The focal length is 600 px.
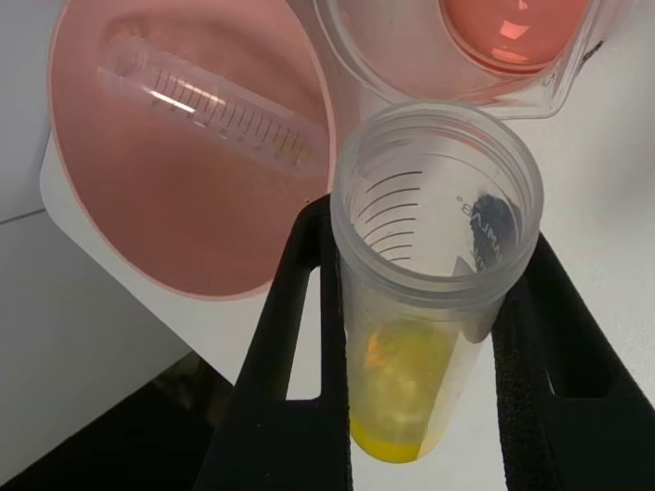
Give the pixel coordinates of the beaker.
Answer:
(465,8)

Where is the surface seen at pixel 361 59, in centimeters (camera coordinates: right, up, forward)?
(1.0, 5.4, 17.4)

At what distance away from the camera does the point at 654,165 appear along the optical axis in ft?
0.779

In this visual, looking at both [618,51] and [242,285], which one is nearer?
[618,51]

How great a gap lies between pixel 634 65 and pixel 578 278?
0.095 m

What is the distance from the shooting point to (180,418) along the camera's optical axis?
3.477 feet

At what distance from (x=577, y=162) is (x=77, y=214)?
32.3 centimetres

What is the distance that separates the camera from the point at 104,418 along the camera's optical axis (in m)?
0.971

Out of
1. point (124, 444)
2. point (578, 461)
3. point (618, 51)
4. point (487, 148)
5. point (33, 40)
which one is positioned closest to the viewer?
point (578, 461)

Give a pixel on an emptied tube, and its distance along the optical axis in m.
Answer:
(206, 106), 0.293 m

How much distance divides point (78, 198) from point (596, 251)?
0.242 meters

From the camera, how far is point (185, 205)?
1.036 ft

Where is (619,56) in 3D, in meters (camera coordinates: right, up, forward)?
(0.116, 0.076, 0.231)

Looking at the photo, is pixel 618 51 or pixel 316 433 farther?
pixel 618 51

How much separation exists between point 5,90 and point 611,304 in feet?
1.132

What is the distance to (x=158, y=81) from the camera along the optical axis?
29.3 centimetres

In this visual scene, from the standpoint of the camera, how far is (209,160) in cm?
32.4

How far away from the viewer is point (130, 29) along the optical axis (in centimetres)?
28.4

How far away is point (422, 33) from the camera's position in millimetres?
250
